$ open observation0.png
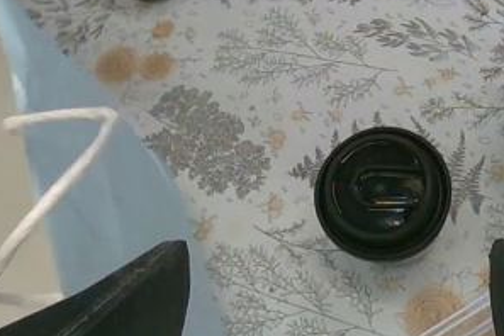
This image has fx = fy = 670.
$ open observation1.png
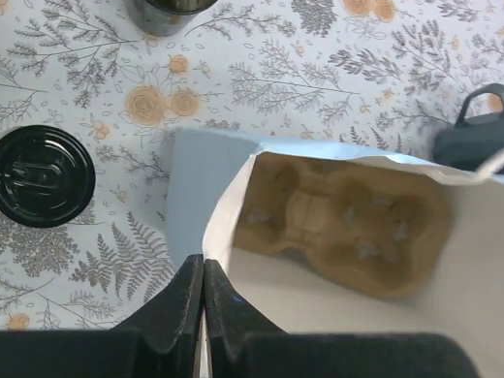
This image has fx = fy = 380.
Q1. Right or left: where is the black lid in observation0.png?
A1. right

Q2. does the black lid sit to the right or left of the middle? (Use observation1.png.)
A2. left

